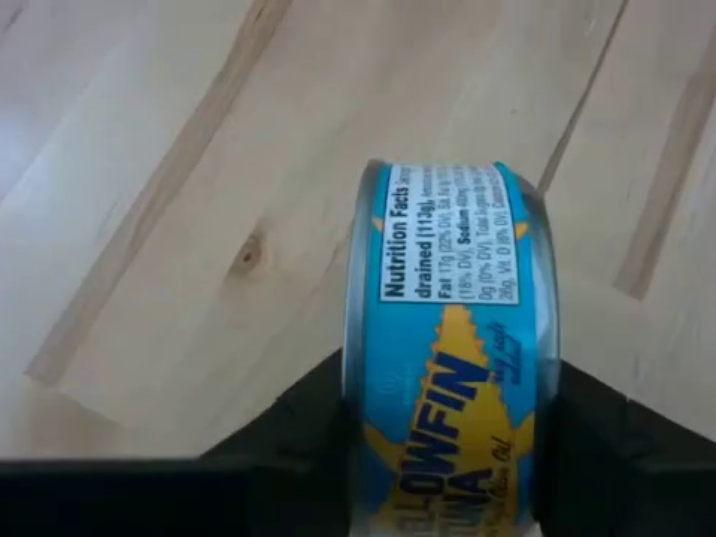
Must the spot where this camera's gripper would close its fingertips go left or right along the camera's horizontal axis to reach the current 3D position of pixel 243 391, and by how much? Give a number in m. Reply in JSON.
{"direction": "left", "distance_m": 0.055}

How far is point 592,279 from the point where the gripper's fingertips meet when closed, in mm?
81

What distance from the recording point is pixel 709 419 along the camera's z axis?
0.470ft

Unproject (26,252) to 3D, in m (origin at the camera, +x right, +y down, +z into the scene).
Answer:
(-0.116, -0.005, 0.177)

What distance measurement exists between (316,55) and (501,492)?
6.63 inches

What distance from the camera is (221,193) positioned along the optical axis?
0.582 ft

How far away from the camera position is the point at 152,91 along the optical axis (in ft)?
0.626

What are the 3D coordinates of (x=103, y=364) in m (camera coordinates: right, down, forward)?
(-0.083, 0.032, 0.165)

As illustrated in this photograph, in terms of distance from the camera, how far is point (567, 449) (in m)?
0.071

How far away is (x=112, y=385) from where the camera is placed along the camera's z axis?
0.162m

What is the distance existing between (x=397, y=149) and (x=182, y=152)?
79mm

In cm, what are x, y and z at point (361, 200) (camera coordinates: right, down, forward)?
(0.1, -1.3, 9.1)

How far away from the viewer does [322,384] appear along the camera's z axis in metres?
0.081

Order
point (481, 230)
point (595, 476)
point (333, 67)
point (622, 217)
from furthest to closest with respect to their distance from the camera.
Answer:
1. point (333, 67)
2. point (622, 217)
3. point (481, 230)
4. point (595, 476)

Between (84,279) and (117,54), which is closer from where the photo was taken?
(84,279)

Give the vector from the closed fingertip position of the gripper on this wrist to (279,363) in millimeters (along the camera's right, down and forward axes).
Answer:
(-44, 11, 52)

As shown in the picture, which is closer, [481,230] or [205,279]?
[481,230]

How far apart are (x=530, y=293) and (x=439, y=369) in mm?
20

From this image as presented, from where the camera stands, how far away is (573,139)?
0.563ft

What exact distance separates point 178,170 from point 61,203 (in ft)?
0.141

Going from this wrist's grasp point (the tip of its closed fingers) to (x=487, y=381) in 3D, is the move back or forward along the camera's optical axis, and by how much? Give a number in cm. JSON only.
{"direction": "back", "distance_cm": 3.4}

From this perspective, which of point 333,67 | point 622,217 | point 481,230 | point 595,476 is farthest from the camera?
point 333,67

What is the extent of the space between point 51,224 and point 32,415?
6.6cm

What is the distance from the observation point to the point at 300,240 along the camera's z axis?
0.170 meters

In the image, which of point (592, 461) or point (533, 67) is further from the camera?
point (533, 67)

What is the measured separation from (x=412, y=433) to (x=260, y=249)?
109mm

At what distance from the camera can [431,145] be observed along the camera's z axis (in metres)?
0.176
